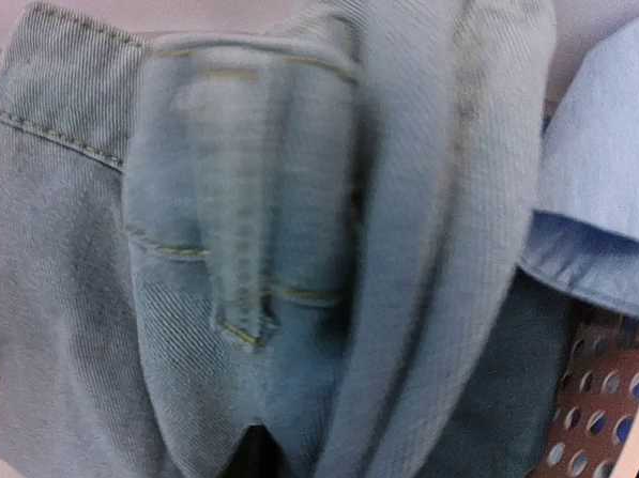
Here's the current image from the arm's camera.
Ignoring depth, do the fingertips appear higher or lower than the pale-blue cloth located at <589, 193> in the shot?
lower

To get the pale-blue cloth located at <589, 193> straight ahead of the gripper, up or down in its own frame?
up

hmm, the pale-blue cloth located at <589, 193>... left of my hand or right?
right

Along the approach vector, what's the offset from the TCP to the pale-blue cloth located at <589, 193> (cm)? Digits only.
2.1

